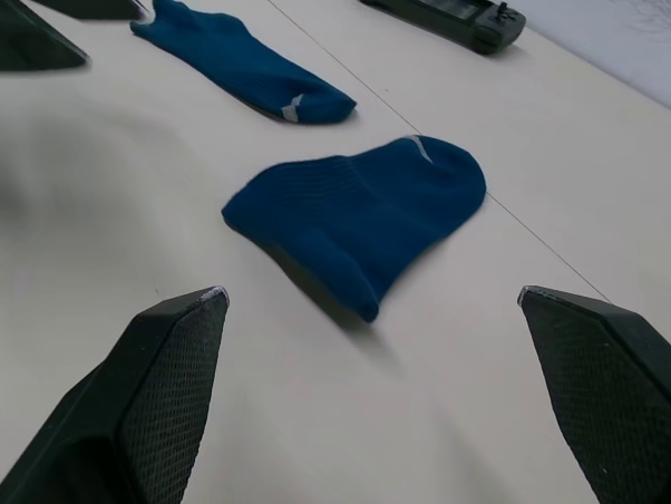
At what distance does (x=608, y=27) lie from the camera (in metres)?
0.570

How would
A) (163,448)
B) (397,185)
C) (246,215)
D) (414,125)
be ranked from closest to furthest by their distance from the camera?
(163,448), (246,215), (397,185), (414,125)

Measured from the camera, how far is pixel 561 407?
0.277 feet

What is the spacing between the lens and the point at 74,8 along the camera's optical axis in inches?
7.71

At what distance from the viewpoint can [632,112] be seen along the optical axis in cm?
51.0

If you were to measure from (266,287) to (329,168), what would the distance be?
0.089m

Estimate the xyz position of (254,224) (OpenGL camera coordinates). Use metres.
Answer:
(-0.040, 0.013, -0.217)

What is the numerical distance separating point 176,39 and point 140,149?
158mm

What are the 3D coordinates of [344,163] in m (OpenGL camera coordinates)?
(0.005, 0.053, -0.264)

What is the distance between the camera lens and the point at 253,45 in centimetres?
37.8

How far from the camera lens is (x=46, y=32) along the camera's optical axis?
140 mm

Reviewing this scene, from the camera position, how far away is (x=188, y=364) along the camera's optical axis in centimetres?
7.8

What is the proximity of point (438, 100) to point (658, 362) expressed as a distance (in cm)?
36.7

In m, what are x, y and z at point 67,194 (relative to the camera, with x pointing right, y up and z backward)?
(-0.129, 0.027, -0.208)

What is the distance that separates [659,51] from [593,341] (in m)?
0.640

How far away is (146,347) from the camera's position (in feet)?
0.219

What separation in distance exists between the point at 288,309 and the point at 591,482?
0.137 m

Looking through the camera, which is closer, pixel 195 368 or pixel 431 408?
pixel 195 368

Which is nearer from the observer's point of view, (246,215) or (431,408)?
(431,408)

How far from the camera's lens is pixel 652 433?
0.198 feet

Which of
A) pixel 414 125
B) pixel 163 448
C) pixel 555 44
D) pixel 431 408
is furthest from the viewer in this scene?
pixel 555 44

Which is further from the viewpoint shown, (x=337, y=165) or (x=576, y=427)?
(x=337, y=165)
